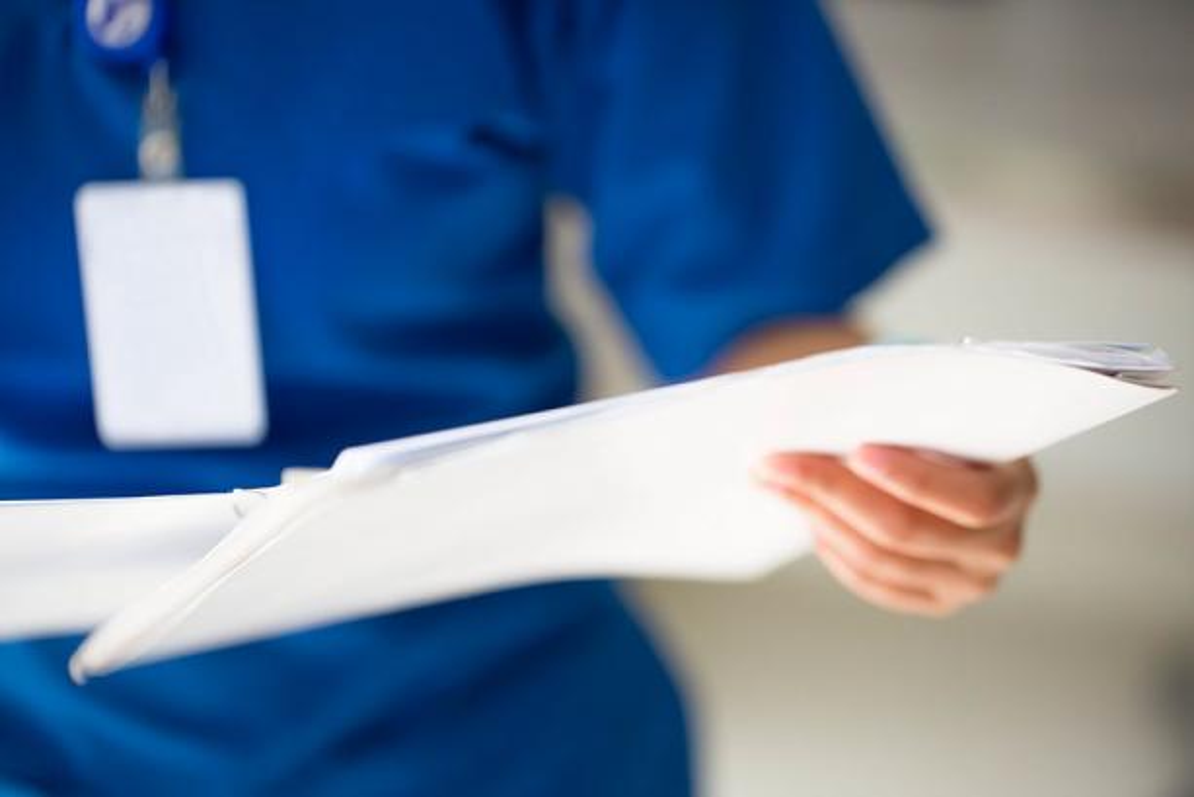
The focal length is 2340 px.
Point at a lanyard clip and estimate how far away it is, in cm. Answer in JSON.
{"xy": [160, 129], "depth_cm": 78.5}
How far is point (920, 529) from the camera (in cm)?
72.5
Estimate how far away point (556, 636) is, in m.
0.876
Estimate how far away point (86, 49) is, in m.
0.787
